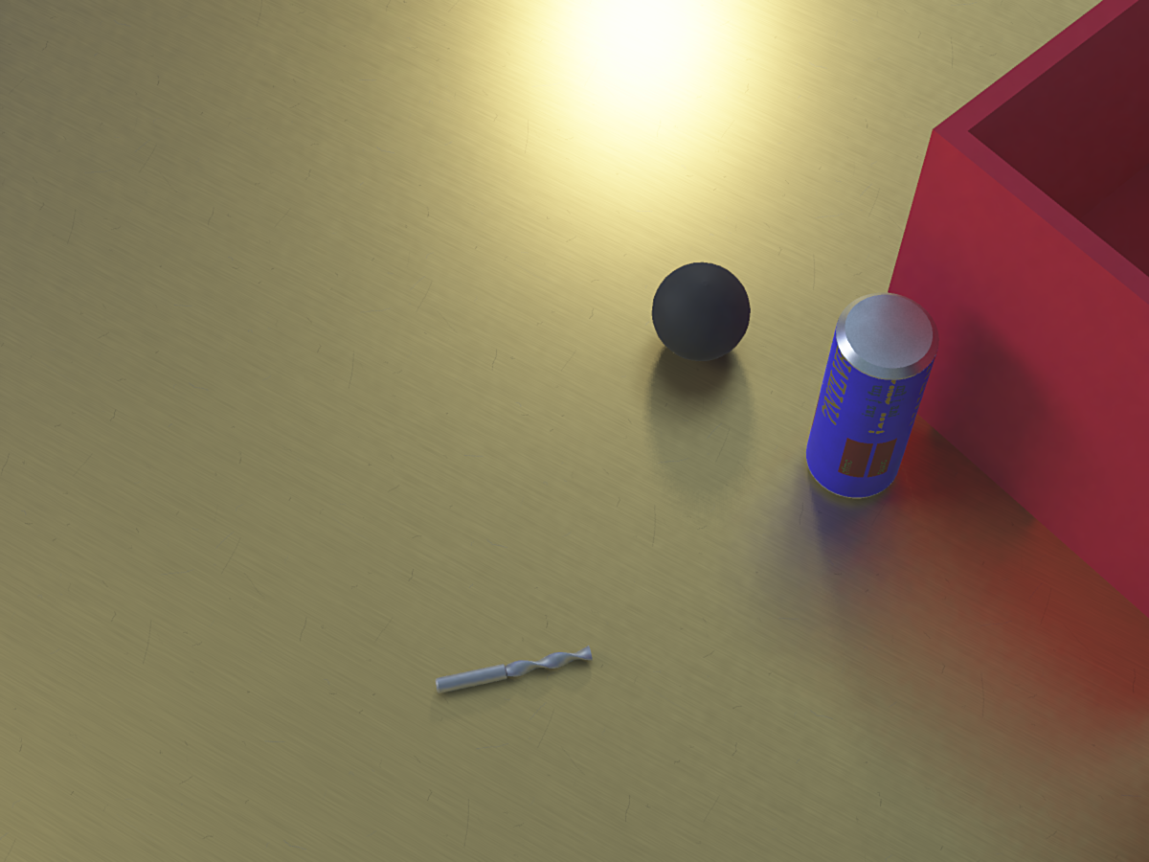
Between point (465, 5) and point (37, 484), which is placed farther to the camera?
point (465, 5)

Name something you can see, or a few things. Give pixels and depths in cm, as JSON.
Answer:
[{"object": "ball", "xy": [701, 311], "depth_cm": 115.3}]

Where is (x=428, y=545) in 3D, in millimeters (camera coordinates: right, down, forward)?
(-80, 63, 1132)

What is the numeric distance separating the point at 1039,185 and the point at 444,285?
1.142ft

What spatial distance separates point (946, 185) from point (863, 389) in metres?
0.112

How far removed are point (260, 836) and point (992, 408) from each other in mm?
450

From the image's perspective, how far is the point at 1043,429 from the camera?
109.1 cm

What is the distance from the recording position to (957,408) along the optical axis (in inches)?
45.09

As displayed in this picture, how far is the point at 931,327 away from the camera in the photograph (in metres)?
1.053

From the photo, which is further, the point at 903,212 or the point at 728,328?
the point at 903,212

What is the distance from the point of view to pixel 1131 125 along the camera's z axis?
1.197 m

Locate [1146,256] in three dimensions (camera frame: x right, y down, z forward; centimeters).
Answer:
(34.5, -10.5, 124.1)

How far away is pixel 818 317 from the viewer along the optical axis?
121.5 centimetres

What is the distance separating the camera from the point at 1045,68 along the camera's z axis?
1.030m

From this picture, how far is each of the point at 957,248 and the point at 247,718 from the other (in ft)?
1.451

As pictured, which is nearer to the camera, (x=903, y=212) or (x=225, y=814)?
(x=225, y=814)

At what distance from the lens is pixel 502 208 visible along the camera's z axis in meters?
1.250

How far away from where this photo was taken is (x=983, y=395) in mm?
1116
